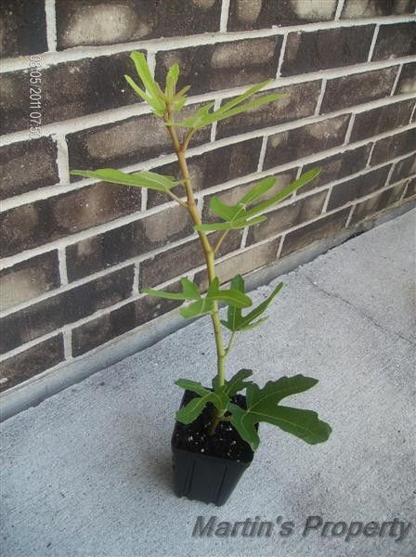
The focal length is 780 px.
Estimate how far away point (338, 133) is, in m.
1.36
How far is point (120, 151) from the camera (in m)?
1.03
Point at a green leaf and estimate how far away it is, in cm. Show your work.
Location: (228, 108)
Edge pixels: (166, 124), (285, 94)
Apparent size = sqrt((285 - 166)^2 + (124 - 94)^2) = 123 px
Physical size ≈ 12.5 cm
Distance from the camera = focal length * physical size / apparent size = 780 * 12.5 / 123 = 79.3 cm
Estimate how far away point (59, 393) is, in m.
1.19
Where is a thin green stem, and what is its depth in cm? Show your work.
Location: (205, 248)
Edge pixels: (169, 106), (214, 429)
Apparent size = sqrt((214 - 169)^2 + (429 - 106)^2) = 326 px
Physical size ≈ 35.8 cm
Distance from the camera = focal length * physical size / apparent size = 780 * 35.8 / 326 = 85.7 cm
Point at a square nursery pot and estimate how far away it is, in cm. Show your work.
Location: (208, 457)
Edge pixels: (207, 502), (208, 404)
Apparent size = sqrt((208 - 207)^2 + (502 - 404)^2) = 98 px
Physical size ≈ 12.5 cm
Distance from the camera = focal length * physical size / apparent size = 780 * 12.5 / 98 = 99.5 cm
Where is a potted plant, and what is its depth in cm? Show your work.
Location: (227, 397)
Edge pixels: (175, 67), (224, 501)
Apparent size = sqrt((224 - 175)^2 + (501 - 67)^2) = 437 px
Physical size ≈ 52.2 cm
Distance from the camera = focal length * physical size / apparent size = 780 * 52.2 / 437 = 93.2 cm
